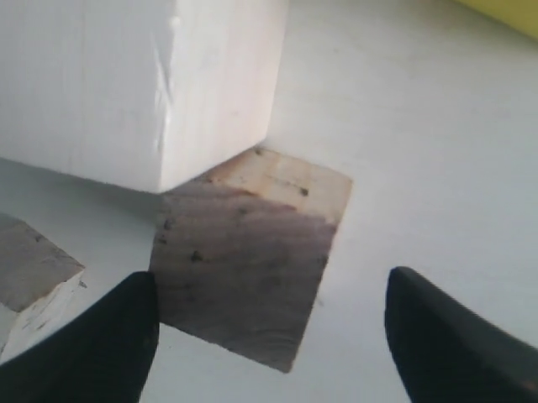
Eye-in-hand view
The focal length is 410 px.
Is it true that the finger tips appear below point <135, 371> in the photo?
no
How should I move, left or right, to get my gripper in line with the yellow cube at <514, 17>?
right
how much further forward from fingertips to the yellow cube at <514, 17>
0.022 m
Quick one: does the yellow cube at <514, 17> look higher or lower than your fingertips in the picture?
higher
